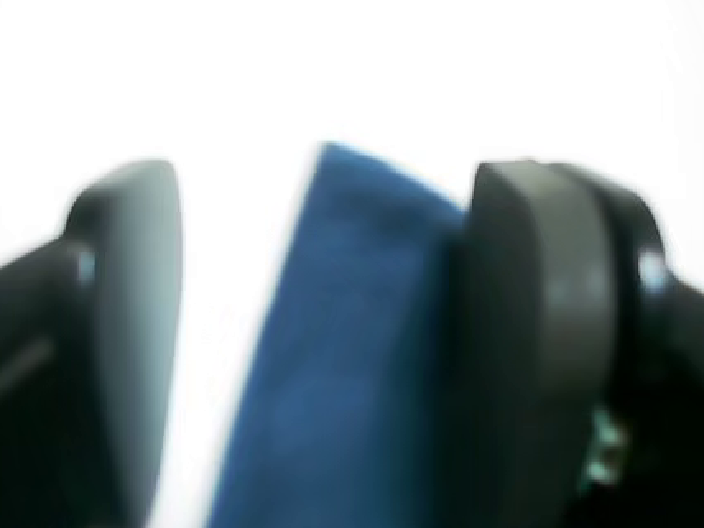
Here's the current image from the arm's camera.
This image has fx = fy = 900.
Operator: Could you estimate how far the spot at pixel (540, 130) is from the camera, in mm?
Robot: 145 millimetres.
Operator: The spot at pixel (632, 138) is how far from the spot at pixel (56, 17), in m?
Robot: 0.094 metres.
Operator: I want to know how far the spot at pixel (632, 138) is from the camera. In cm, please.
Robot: 14.7 centimetres.
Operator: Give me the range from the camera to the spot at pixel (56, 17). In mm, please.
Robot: 140 millimetres.
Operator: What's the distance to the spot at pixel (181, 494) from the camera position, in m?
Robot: 0.112 metres.
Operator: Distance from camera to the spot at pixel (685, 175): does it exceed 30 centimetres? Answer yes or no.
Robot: No.
